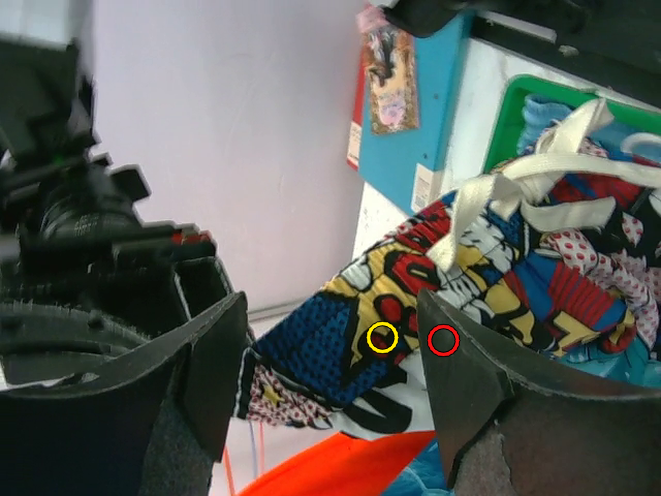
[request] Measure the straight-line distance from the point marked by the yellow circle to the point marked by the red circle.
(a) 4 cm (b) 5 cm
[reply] b
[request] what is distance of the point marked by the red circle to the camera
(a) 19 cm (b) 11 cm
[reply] b
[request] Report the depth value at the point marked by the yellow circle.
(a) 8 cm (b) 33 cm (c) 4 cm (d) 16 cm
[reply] d
